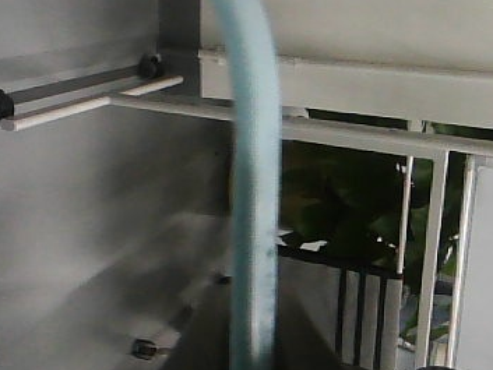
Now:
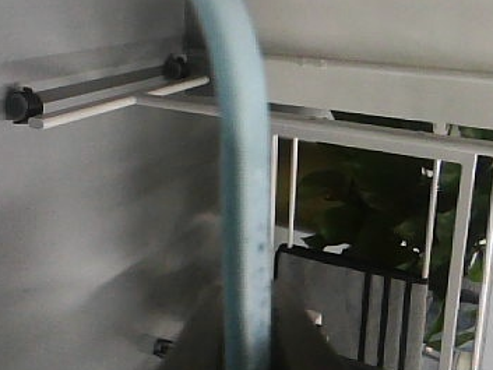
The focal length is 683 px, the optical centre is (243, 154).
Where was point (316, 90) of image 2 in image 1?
[290, 88]
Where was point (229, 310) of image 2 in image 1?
on the gripper
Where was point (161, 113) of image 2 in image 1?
[136, 113]
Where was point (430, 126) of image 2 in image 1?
[405, 123]
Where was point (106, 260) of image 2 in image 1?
[83, 261]
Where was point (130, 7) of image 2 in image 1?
[101, 7]
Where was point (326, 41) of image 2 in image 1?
[300, 39]
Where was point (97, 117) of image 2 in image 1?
[71, 118]
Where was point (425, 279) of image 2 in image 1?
[399, 275]
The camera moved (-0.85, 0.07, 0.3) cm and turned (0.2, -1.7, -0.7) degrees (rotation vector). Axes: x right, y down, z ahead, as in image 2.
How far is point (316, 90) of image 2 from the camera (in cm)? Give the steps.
Match in image 1: (290, 88)
Lens distortion: small
Without the rotation = (290, 88) rotated by (-0.2, 1.7, 0.7) degrees = (311, 91)
Shift in x = 311 - 316 = -5 px, too small to triangulate
Estimated depth ≈ 153.3 cm
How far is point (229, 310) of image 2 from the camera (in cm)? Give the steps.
Match in image 1: it moves with the camera, so can't triangulate
Estimated depth ≈ 9.2 cm
